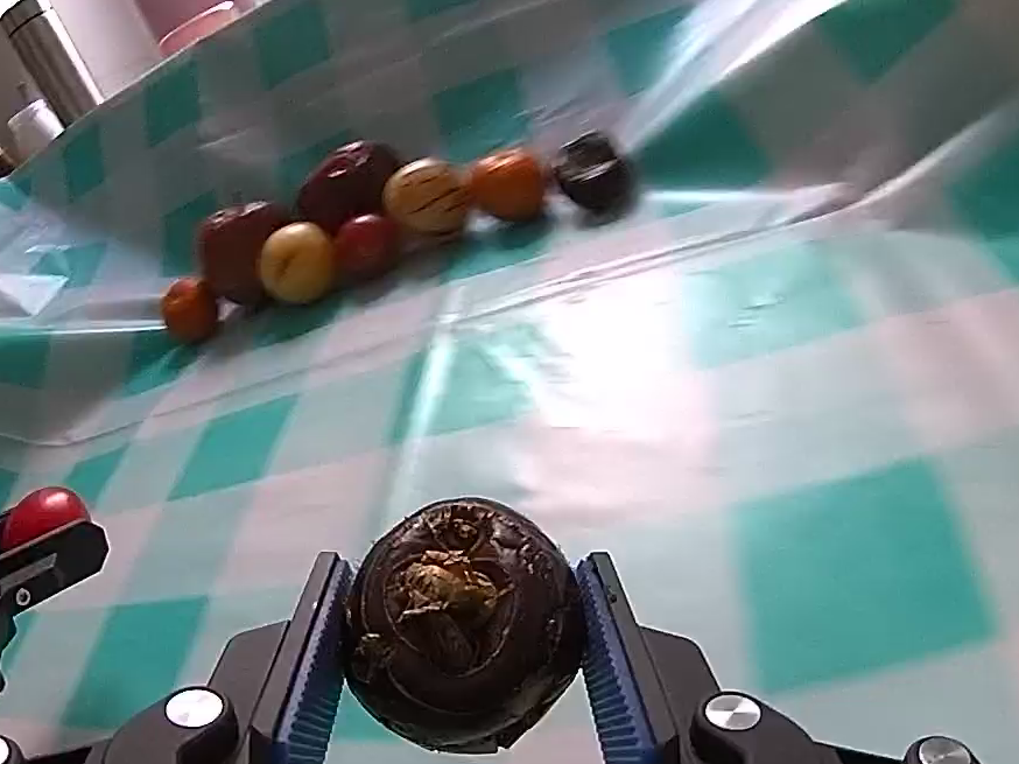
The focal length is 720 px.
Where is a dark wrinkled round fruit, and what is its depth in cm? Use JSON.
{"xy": [459, 629], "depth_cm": 10.2}
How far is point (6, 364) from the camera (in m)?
0.399
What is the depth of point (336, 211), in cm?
38.4
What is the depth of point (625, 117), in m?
0.355
